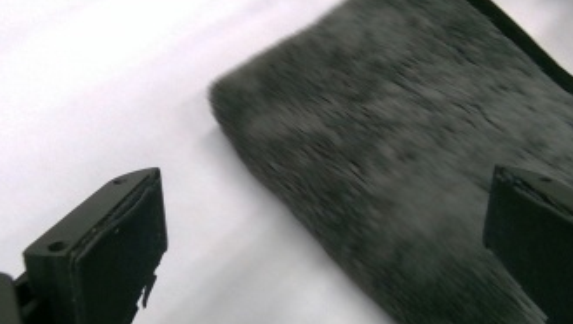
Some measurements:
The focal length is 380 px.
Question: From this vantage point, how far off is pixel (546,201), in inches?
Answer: About 3.0 inches.

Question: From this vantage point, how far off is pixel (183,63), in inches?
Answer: About 7.9 inches.

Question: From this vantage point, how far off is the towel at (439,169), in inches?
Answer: About 6.2 inches.

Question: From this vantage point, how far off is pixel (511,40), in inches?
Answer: About 7.4 inches.

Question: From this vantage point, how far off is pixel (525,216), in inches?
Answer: About 3.2 inches.

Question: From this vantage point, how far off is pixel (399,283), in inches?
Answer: About 5.6 inches.

